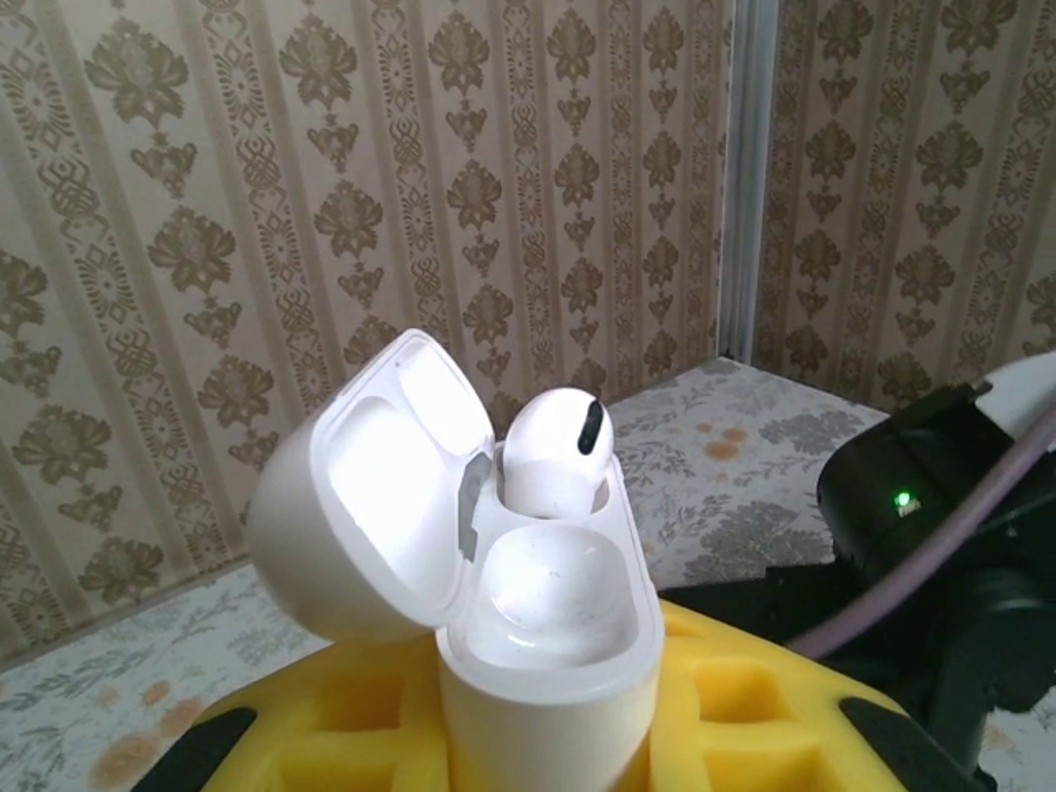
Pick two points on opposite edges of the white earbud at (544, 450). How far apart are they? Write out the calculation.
True size ≈ 1.5 cm
Edge pixels: (505, 440), (608, 466)
Size in pixels = √((608 − 505)² + (466 − 440)²) = 106 px
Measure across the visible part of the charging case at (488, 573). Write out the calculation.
True size ≈ 4.1 cm
Edge pixels: (325, 406), (646, 733)
Size in pixels = √((646 − 325)² + (733 − 406)²) = 458 px
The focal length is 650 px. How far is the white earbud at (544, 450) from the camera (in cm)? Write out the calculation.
Depth = focal length × true size / size in pixels = 650 × 1.5 / 106 = 9.2 cm
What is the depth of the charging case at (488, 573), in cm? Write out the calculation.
Depth = focal length × true size / size in pixels = 650 × 4.1 / 458 = 5.8 cm
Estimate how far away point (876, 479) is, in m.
0.222
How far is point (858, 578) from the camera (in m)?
0.217
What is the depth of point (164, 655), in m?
0.527
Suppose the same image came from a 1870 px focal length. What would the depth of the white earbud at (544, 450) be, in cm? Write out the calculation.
Depth = focal length × true size / size in pixels = 1870 × 1.5 / 106 = 26.5 cm
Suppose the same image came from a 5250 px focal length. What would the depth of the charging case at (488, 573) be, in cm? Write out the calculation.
Depth = focal length × true size / size in pixels = 5250 × 4.1 / 458 = 47.0 cm
